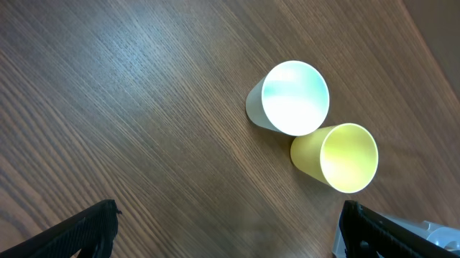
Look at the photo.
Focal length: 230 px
**How far forward must the end effector still travel before its fingertips draw even with the yellow cup?**
19 cm.

**How should I move, left or right, to get my gripper in line with the yellow cup?**
Right.

